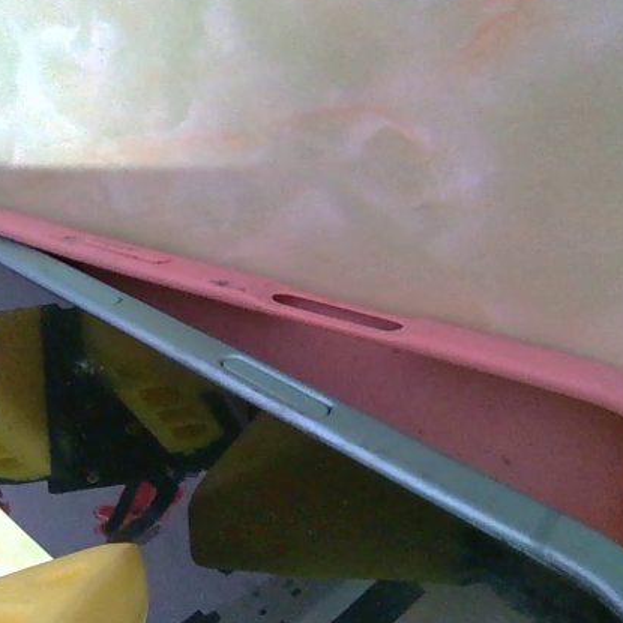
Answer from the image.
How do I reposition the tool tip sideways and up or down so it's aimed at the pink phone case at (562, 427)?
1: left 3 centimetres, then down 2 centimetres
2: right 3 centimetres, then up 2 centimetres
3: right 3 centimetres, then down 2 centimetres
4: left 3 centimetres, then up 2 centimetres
2

